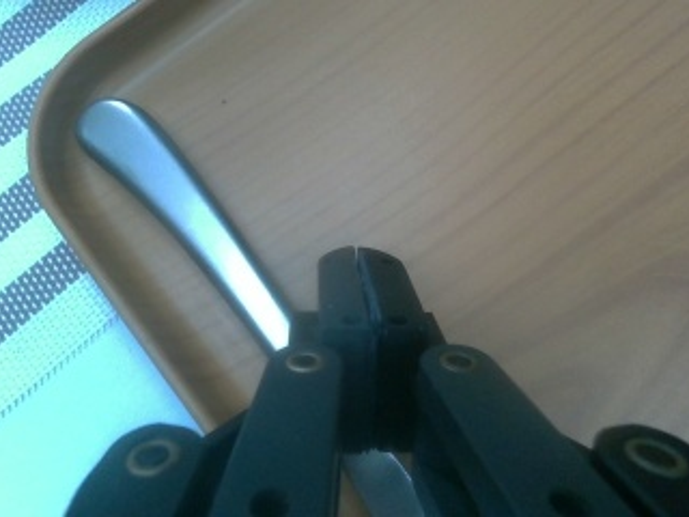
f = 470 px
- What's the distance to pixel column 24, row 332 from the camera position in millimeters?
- ~115 mm
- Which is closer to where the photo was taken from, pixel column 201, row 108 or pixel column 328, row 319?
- pixel column 328, row 319
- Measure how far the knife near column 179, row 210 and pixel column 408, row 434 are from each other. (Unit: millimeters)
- ~76 mm
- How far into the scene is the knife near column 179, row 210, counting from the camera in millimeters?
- ~116 mm
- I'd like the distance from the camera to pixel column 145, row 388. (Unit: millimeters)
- ~114 mm
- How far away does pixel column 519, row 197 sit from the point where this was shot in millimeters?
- ~123 mm
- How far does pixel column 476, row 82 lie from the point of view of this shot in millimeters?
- ~129 mm
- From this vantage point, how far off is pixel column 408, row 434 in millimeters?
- ~80 mm
